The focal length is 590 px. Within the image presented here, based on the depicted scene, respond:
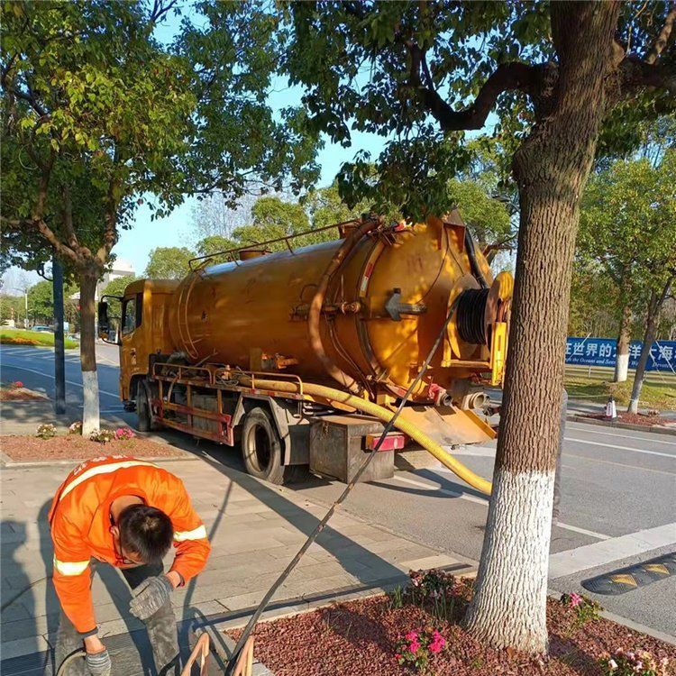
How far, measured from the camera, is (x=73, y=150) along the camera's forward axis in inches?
326

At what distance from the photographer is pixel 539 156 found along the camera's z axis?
323 cm

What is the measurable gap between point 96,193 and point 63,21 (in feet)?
14.8

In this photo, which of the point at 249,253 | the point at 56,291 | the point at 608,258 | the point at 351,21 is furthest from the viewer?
the point at 608,258

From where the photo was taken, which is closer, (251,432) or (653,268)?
(251,432)

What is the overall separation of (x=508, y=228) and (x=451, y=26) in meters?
18.4

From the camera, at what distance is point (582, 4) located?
3.14m

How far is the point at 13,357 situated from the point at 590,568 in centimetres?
3487

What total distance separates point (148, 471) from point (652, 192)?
48.6ft

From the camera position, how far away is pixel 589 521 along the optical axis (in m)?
6.55

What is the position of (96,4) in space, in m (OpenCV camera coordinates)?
(-2.82, -3.90, 6.93)

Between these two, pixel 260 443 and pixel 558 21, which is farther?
pixel 260 443

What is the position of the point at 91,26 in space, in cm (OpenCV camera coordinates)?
(-287, -363, 691)

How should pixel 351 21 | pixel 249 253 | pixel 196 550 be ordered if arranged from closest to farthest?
pixel 196 550, pixel 351 21, pixel 249 253

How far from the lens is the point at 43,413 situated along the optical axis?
44.2ft

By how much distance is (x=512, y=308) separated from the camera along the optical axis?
10.9 feet

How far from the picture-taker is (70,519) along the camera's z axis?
7.84 feet

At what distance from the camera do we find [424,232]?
6727 millimetres

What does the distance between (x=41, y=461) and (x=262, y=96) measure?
273 inches

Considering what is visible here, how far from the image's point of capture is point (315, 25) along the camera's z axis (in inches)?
178

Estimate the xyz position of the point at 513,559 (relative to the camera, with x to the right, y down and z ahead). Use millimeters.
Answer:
(961, 1213, 3250)

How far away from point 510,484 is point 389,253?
12.1ft

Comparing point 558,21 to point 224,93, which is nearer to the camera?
point 558,21
